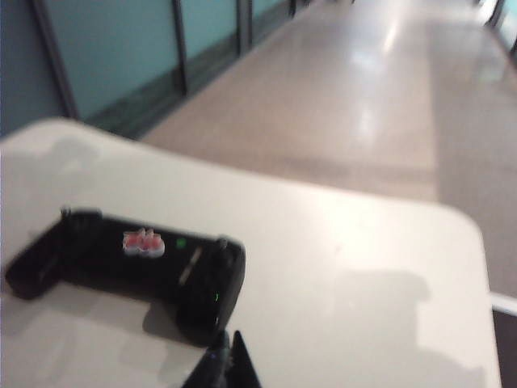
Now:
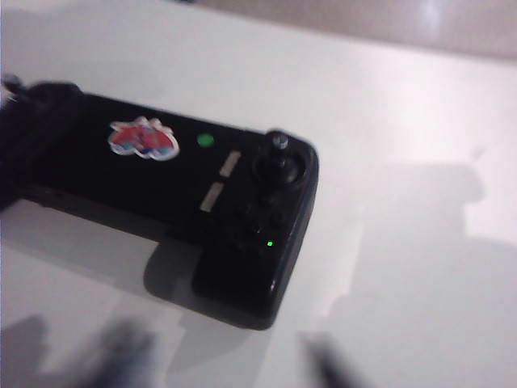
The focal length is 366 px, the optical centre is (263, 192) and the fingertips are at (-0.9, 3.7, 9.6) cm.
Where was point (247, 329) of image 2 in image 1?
[203, 347]
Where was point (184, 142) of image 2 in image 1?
[168, 242]
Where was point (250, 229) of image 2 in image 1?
[207, 289]
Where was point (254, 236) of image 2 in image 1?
[208, 292]
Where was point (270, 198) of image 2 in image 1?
[217, 273]
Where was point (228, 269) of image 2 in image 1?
[194, 310]
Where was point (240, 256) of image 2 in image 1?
[201, 303]
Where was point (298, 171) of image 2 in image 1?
[233, 257]
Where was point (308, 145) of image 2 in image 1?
[239, 245]
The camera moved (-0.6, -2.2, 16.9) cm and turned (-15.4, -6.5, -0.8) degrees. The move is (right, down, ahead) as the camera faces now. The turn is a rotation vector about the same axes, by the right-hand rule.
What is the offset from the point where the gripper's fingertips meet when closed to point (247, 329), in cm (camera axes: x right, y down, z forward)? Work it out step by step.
Same point in image 1: (203, 347)
Lens distortion: small
Without the rotation = (203, 347) rotated by (15.4, 6.5, 0.8) degrees = (247, 239)
Parallax in y = 239 − 329 = -90 px
Pixels from centre = 239 − 192 = 47 px
Depth = (focal length × move down − pixels from centre × move ahead) ÷ parallax = (366 × (-2.2) − 47 × 16.9) ÷ (-90) = (-805.2 − 794.3) ÷ (-90) = -1599.5 ÷ (-90) = 17.8 cm
Right of the camera = (x − centre x) × depth ÷ focal length = (247 − 263) × 17.8 ÷ 366 = -0.8 cm
Down from the camera = (y − centre y) × depth ÷ focal length = (329 − 192) × 17.8 ÷ 366 = 6.7 cm
From the fingertips = (right, down, depth) − fingertips = (-0.8, 6.7, 17.8) − (-0.9, 3.7, 9.6) = (0.1, 3.0, 8.2) cm
Would the fingertips close on that exact spot? no
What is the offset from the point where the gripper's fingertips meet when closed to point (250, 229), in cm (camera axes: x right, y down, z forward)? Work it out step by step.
Same point in image 1: (207, 289)
Lens distortion: small
Without the rotation = (207, 289) rotated by (15.4, 6.5, 0.8) degrees = (250, 187)
Parallax in y = 187 − 229 = -42 px
Pixels from centre = 187 − 192 = -5 px
Depth = (focal length × move down − pixels from centre × move ahead) ÷ parallax = (366 × (-2.2) − (-5) × 16.9) ÷ (-42) = (-805.2 − (-84.5)) ÷ (-42) = -720.7 ÷ (-42) = 17.2 cm
Right of the camera = (x − centre x) × depth ÷ focal length = (250 − 263) × 17.2 ÷ 366 = -0.6 cm
Down from the camera = (y − centre y) × depth ÷ focal length = (229 − 192) × 17.2 ÷ 366 = 1.7 cm
From the fingertips = (right, down, depth) − fingertips = (-0.6, 1.7, 17.2) − (-0.9, 3.7, 9.6) = (0.3, -2.0, 7.6) cm
Would the fingertips close on that exact spot? no
